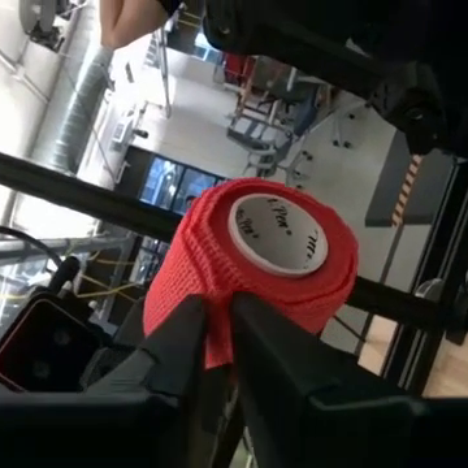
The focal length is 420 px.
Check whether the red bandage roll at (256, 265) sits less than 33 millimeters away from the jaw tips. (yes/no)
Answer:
yes
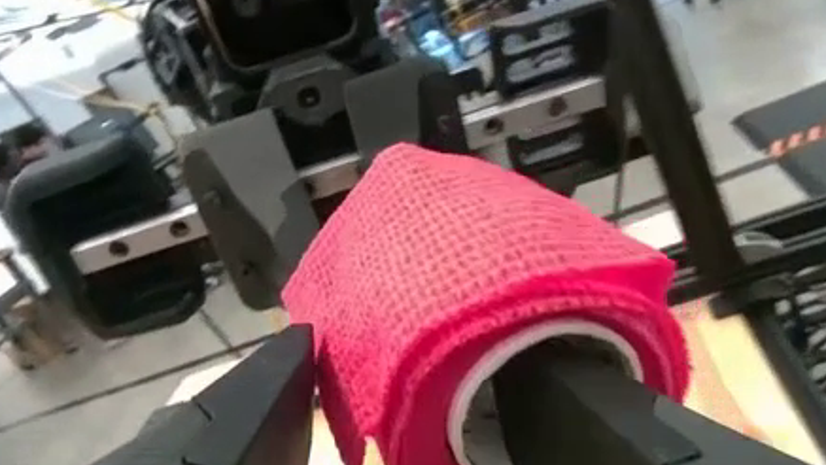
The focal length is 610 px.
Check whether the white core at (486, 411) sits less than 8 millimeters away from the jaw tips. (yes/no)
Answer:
no
